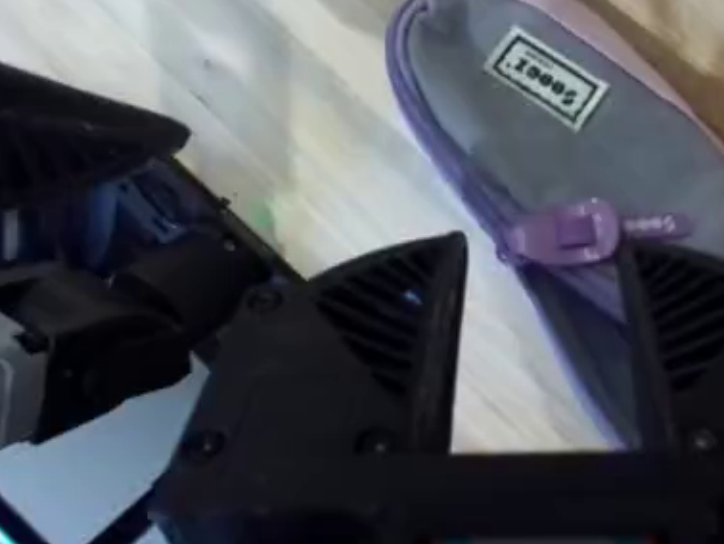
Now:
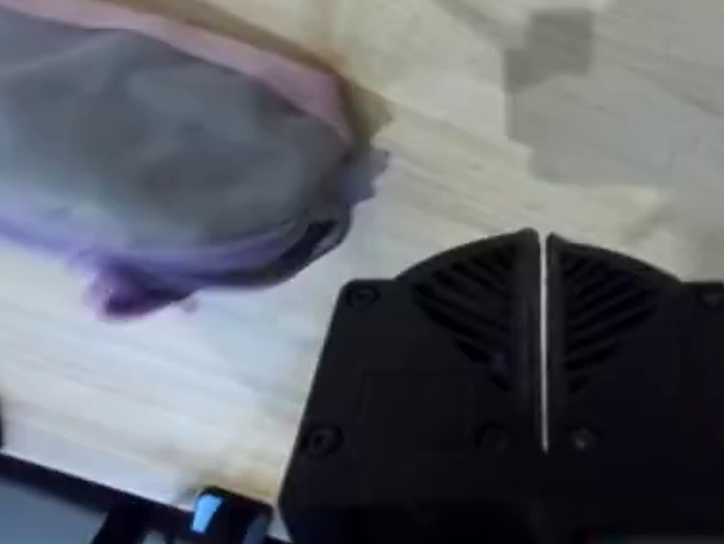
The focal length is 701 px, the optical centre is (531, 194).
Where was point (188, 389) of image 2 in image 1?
[536, 413]
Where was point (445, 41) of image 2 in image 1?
out of view
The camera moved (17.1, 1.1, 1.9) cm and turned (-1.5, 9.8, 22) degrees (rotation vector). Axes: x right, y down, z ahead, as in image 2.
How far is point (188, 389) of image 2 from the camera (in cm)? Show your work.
In image 1: (536, 413)
Lens distortion: small
Without the rotation = (536, 413) rotated by (1.5, -9.8, -22) degrees = (497, 399)
Shift in x = 497 − 188 = 309 px
Pixels from centre = 497 − 531 = -34 px
Depth = (focal length × move right − pixels from centre × move ahead) / shift = (701 × 17.1 − (-34) × 1.9) / 309 = (11987.1 − (-64.6)) / 309 = 12051.7 / 309 = 39.0 cm
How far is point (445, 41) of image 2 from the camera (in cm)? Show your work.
In image 1: out of view, so can't triangulate
Estimated depth ≈ 24.7 cm
